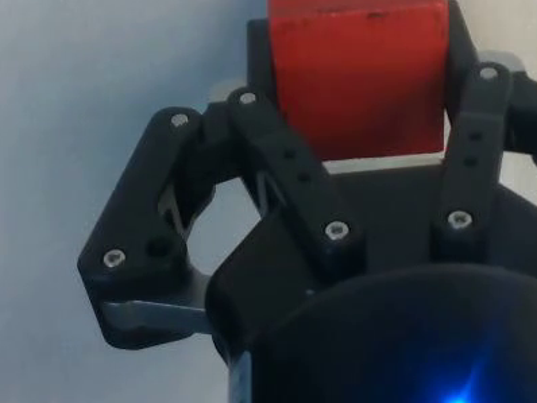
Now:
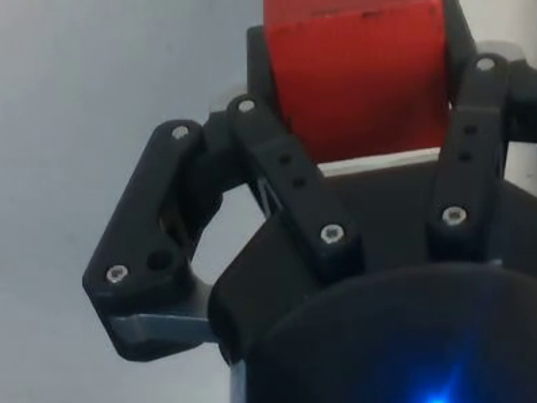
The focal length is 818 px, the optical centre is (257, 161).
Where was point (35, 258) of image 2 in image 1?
out of view
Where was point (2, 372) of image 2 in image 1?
out of view
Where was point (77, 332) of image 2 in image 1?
out of view
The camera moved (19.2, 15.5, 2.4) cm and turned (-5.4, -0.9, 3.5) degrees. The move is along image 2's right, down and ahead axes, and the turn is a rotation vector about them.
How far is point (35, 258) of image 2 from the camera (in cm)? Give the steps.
Match in image 1: out of view, so can't triangulate
Estimated depth ≈ 50.0 cm
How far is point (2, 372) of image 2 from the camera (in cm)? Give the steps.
Match in image 1: out of view, so can't triangulate
Estimated depth ≈ 57.9 cm
